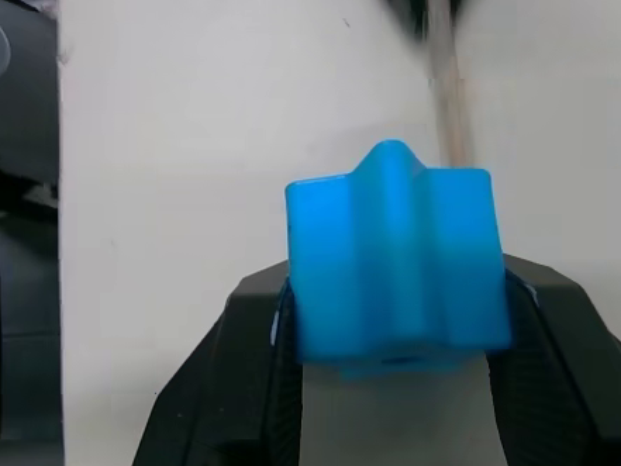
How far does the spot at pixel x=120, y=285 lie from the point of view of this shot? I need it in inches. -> 4.3 inches
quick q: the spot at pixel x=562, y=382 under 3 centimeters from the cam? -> No
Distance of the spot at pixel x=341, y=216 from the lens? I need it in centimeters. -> 8.1 centimeters
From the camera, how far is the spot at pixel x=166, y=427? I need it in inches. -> 2.5 inches
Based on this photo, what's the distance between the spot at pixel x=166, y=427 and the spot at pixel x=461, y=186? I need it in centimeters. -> 5.2 centimeters
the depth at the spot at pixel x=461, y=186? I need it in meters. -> 0.081 meters
